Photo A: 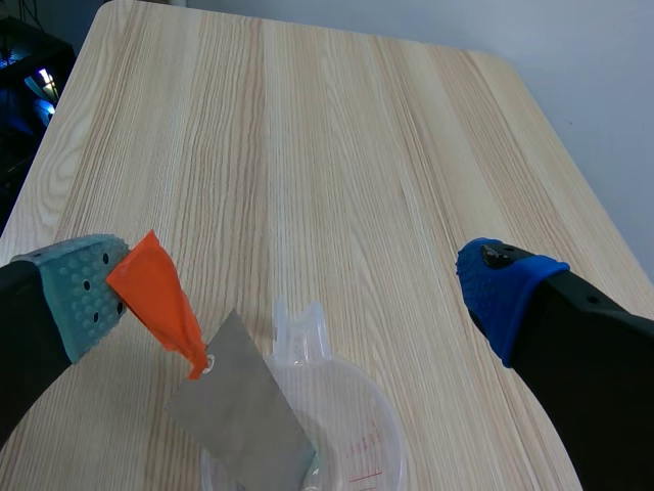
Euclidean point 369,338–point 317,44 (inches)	17
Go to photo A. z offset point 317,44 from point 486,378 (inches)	9
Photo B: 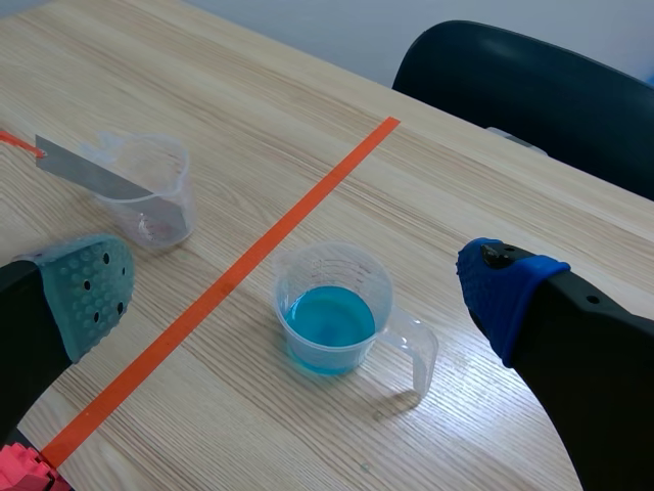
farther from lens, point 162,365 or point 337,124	point 337,124
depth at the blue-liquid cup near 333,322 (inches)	14
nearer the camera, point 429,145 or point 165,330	point 165,330
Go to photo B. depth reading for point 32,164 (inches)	19
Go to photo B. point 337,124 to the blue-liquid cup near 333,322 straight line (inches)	12
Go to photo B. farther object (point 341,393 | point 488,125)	point 488,125
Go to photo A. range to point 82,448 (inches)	9
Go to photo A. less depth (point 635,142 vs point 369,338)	point 369,338
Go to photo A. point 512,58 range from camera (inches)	25
